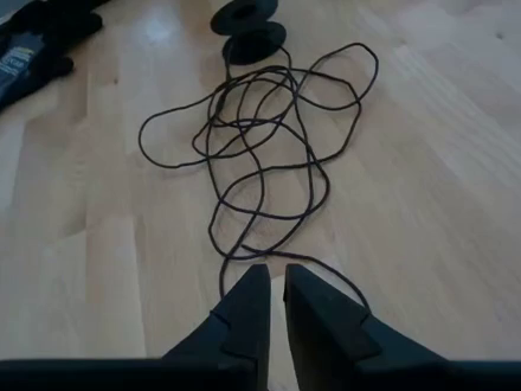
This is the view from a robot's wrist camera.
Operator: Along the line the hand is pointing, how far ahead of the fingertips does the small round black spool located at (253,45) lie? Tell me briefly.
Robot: Around 12.3 inches forward.
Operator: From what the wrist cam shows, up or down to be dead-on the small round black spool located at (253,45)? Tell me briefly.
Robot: Looks like up.
